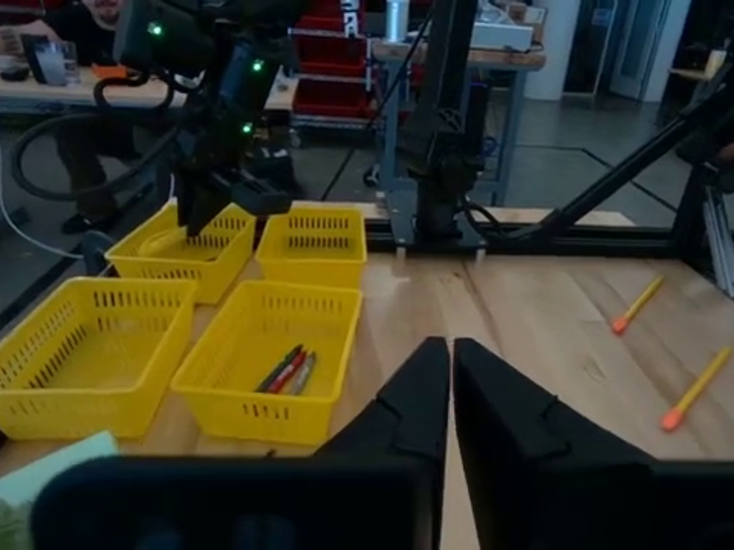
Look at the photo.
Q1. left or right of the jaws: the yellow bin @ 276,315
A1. left

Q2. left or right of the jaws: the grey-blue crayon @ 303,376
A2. left

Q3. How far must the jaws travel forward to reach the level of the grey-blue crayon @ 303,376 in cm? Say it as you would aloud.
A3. twenty-seven centimetres

